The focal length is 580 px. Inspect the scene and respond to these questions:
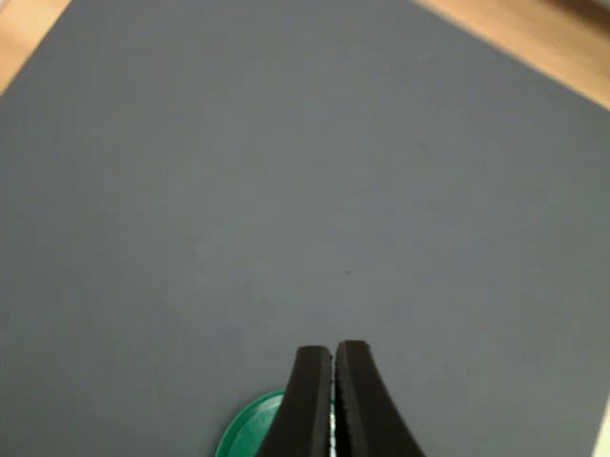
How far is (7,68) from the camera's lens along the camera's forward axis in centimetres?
34.2

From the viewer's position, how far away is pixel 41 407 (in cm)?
29.8

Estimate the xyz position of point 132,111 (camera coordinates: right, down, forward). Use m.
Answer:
(-0.102, -0.068, 0.343)

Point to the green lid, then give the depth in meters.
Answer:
(250, 427), 0.309 meters

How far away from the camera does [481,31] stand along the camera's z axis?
409 mm

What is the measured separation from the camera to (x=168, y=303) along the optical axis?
32.0 centimetres

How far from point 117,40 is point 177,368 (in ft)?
0.65

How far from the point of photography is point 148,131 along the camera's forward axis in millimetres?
341

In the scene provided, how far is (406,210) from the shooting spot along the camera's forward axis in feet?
1.16

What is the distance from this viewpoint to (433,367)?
1.094 ft

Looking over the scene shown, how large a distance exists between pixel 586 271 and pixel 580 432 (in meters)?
0.10

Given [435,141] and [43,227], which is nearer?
[43,227]

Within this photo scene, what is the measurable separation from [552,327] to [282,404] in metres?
0.26

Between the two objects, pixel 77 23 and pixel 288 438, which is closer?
pixel 288 438

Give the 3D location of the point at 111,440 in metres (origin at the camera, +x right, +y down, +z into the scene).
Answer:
(-0.100, 0.109, 0.299)

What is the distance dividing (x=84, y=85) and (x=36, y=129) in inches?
1.49

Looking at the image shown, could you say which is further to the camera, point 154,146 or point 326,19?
point 326,19

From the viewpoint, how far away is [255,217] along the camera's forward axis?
13.35 inches
